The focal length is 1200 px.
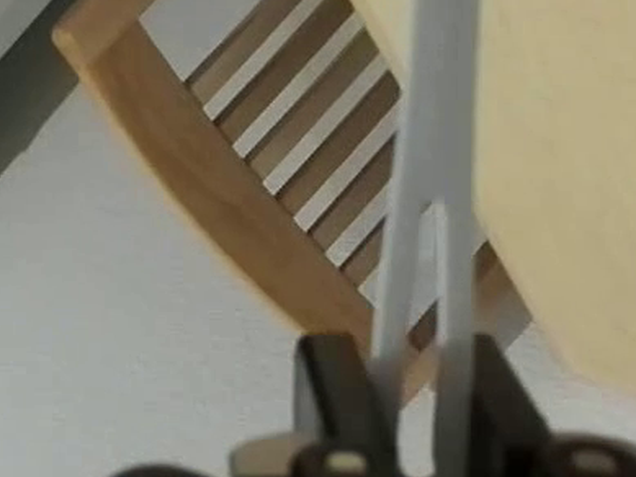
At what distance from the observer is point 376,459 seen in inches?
5.06

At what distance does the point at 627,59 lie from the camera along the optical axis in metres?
0.678

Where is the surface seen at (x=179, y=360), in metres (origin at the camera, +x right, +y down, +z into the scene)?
(-0.151, 0.132, 1.280)

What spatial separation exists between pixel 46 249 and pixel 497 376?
1.406 m

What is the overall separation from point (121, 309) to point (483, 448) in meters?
1.253

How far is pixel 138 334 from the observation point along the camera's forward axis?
133.4cm

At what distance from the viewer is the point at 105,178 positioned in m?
1.550

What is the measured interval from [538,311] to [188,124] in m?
0.323

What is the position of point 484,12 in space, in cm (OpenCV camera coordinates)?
(9.4, -12.9, 71.1)

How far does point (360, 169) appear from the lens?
1.032m

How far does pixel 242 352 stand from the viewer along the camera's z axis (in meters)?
1.249

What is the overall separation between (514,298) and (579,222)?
258 millimetres

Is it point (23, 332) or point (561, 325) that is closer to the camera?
point (561, 325)

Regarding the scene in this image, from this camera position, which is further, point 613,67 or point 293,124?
point 293,124

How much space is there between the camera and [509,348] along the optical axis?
1110mm

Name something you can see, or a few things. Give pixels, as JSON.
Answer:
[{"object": "white spoon", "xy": [440, 36]}]

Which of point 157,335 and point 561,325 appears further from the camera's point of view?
point 157,335

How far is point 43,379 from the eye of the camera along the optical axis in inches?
53.24
